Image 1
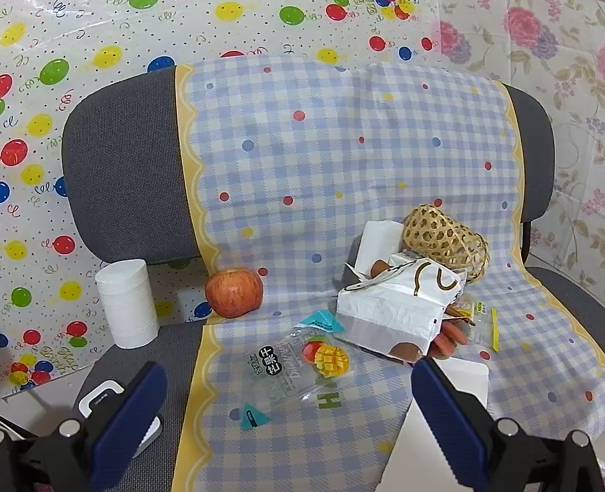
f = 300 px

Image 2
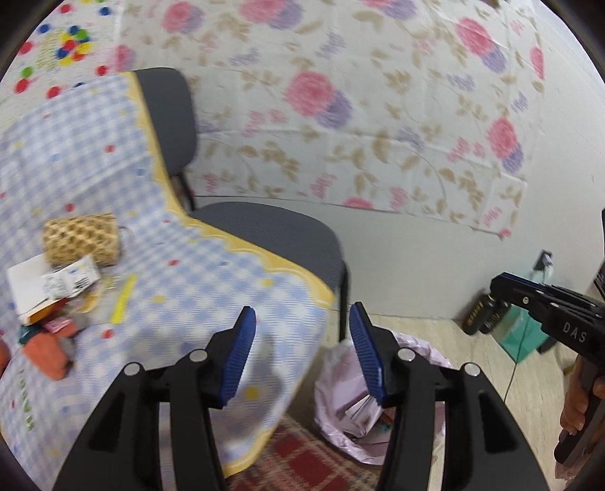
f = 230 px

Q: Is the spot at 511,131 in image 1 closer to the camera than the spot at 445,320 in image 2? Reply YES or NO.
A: YES
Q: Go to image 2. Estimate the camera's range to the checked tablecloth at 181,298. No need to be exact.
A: 10 in
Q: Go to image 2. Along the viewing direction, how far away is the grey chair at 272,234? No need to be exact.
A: 14 in
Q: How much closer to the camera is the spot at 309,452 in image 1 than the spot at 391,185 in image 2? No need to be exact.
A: 12 in
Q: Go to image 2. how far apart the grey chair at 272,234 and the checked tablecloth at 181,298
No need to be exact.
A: 7 in
